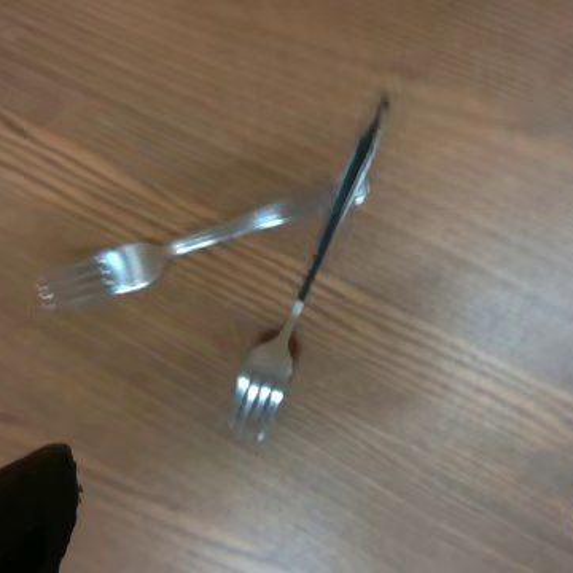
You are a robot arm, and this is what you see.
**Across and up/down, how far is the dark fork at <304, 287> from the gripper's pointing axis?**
left by 1.5 cm, down by 5.6 cm

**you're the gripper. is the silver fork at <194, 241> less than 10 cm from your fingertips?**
nope

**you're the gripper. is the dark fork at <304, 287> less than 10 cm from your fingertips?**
nope

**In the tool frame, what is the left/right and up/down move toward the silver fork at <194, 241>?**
left by 7.9 cm, down by 3.5 cm

